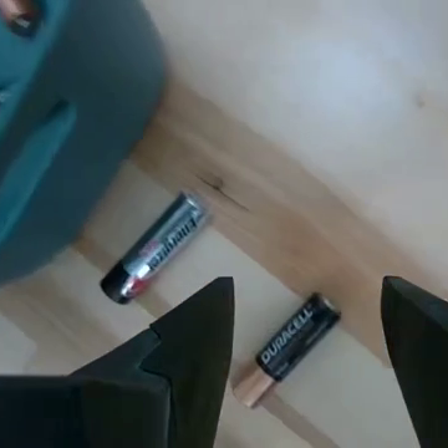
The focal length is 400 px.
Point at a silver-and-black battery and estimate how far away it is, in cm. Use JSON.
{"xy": [151, 247], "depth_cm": 15.5}
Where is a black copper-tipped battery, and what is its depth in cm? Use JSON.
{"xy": [283, 346], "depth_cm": 14.7}
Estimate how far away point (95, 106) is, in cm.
11.3
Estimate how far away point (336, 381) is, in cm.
15.4
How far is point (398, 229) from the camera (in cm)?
14.9
